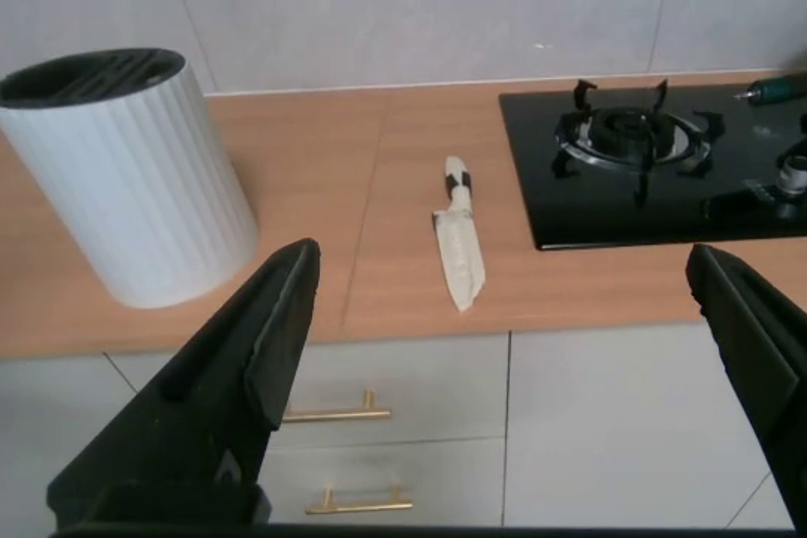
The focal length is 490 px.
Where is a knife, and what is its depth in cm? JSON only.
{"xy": [461, 245], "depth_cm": 51.2}
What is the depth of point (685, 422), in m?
0.641
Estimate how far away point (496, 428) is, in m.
0.613
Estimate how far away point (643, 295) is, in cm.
47.2
